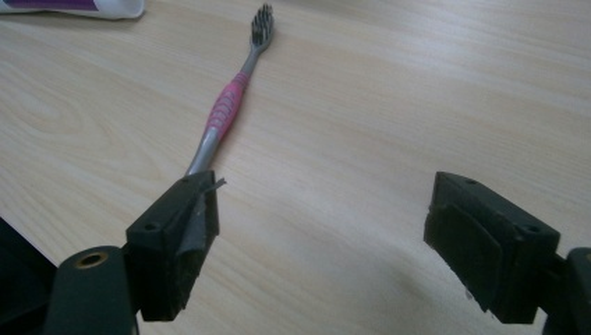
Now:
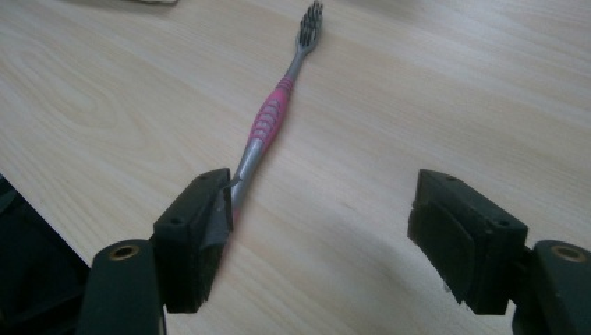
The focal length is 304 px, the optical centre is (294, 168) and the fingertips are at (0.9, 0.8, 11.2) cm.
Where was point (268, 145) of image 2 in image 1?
[224, 133]
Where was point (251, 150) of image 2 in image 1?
[206, 137]
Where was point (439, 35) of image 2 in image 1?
[396, 31]
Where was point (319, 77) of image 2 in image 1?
[274, 72]
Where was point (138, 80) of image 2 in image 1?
[103, 88]
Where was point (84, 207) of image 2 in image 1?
[49, 208]
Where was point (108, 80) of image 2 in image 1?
[74, 91]
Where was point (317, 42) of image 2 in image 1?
[270, 41]
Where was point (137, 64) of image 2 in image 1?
[102, 75]
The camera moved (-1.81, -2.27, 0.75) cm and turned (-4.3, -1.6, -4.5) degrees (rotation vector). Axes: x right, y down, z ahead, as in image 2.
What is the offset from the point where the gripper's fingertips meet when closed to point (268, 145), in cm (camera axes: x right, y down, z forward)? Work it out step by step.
Same point in image 1: (224, 133)
Lens distortion: small
Corrected for the turn = (224, 133) rotated by (4.3, 1.6, 4.5) degrees = (236, 105)
Disparity in y = 105 - 145 = -40 px
Pixels from centre = 105 - 168 = -63 px
Depth = (focal length * move down - pixels from centre * move ahead) / disparity = (304 * (-2.27) - (-63) * 0.75) / (-40) = (-690.08 - (-47.25)) / (-40) = -642.83 / (-40) = 16.1 cm
Right of the camera = (x - centre x) * depth / focal length = (268 - 294) * 16.1 / 304 = -1.4 cm
Down from the camera = (y - centre y) * depth / focal length = (145 - 168) * 16.1 / 304 = -1.2 cm
Offset = (right, down, depth) - fingertips = (-1.4, -1.2, 16.1) - (0.9, 0.8, 11.2) = (-2.3, -2.0, 4.9) cm
Between the fingers? no
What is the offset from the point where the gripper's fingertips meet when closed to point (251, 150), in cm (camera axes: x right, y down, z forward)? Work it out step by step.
Same point in image 1: (206, 137)
Lens distortion: small
Corrected for the turn = (206, 137) rotated by (4.3, 1.6, 4.5) degrees = (218, 108)
Disparity in y = 108 - 150 = -42 px
Pixels from centre = 108 - 168 = -60 px
Depth = (focal length * move down - pixels from centre * move ahead) / disparity = (304 * (-2.27) - (-60) * 0.75) / (-42) = (-690.08 - (-45)) / (-42) = -645.08 / (-42) = 15.4 cm
Right of the camera = (x - centre x) * depth / focal length = (251 - 294) * 15.4 / 304 = -2.2 cm
Down from the camera = (y - centre y) * depth / focal length = (150 - 168) * 15.4 / 304 = -0.9 cm
Offset = (right, down, depth) - fingertips = (-2.2, -0.9, 15.4) - (0.9, 0.8, 11.2) = (-3.1, -1.7, 4.2) cm
Between the fingers? no
